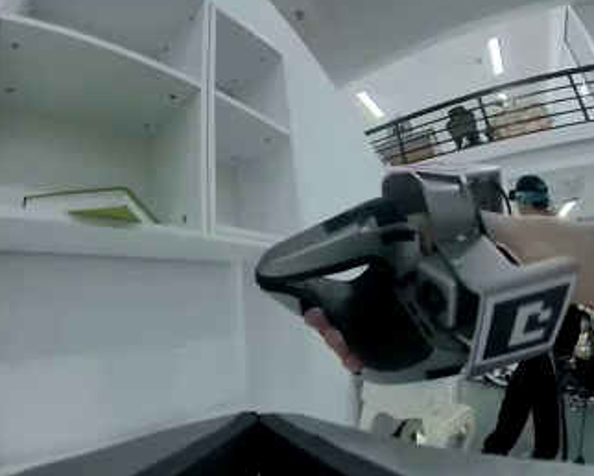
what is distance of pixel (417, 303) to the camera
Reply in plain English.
I'd say 15.0 cm.
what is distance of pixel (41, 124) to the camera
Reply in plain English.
I'd say 44.6 cm.
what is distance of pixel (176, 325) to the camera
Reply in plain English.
I'd say 63.5 cm.
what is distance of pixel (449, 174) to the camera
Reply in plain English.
I'd say 15.6 cm.
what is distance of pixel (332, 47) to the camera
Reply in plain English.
I'd say 396.3 cm.
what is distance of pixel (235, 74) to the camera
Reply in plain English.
I'd say 86.9 cm.
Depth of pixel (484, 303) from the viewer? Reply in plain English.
The camera is 10.8 cm from pixel (484, 303).
